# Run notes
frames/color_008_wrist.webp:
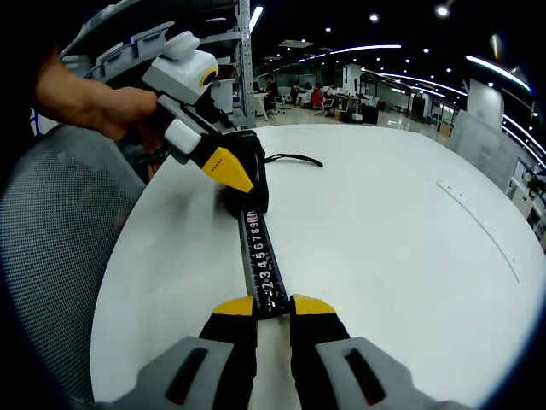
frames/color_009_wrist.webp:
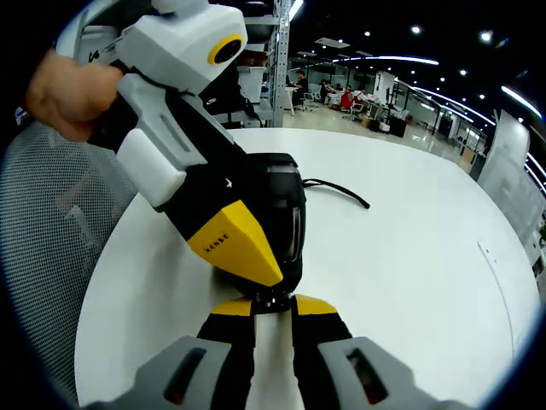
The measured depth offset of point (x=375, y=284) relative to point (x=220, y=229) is 64 mm.
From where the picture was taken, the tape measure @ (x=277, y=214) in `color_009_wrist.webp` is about 102 mm away.
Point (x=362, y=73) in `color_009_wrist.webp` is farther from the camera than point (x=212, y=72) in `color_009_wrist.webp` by 4080 mm.
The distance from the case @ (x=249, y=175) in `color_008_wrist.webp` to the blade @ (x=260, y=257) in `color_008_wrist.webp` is 87 mm.
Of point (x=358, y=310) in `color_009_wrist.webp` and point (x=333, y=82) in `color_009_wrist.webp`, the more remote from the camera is point (x=333, y=82) in `color_009_wrist.webp`.
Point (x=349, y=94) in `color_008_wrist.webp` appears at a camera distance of 3988 mm.
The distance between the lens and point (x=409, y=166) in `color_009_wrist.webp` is 352 mm.
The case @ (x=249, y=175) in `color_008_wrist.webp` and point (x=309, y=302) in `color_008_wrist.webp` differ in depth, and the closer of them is point (x=309, y=302) in `color_008_wrist.webp`.
